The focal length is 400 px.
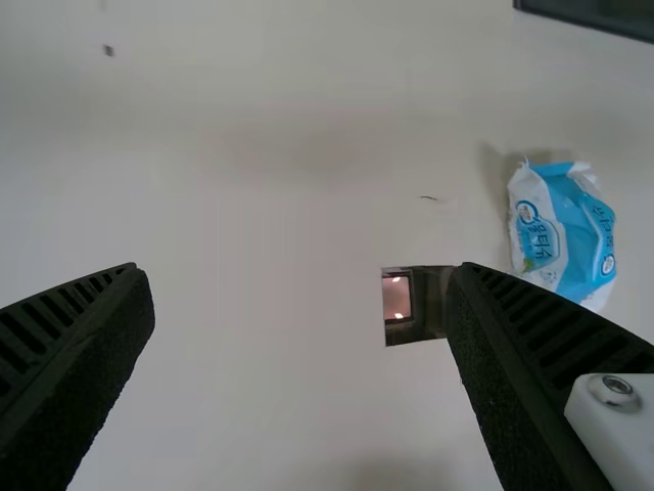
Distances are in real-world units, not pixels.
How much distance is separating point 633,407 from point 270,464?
26.2 cm

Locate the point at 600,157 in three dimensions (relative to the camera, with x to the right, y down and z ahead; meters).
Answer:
(0.288, -0.087, 0.416)

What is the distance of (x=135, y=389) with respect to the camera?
0.246 meters

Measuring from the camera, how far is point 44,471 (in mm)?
67

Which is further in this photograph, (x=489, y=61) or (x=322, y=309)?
(x=489, y=61)

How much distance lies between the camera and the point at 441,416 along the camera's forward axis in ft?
1.060

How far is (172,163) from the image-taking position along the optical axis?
0.266 m

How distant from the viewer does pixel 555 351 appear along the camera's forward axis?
0.076 metres

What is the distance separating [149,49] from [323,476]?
12.61 inches

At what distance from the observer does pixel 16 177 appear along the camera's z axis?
0.768ft

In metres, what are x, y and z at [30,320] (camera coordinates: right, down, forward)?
(-0.062, 0.017, 0.082)

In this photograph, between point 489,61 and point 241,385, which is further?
point 489,61

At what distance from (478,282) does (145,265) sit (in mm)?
218

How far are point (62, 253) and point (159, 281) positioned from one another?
0.058m

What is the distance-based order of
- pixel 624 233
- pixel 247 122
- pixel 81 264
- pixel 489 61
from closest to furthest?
pixel 81 264 < pixel 247 122 < pixel 489 61 < pixel 624 233

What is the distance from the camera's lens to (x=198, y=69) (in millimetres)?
278

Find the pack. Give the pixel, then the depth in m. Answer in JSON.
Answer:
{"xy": [565, 232], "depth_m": 0.322}

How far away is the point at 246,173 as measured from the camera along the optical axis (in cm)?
28.3
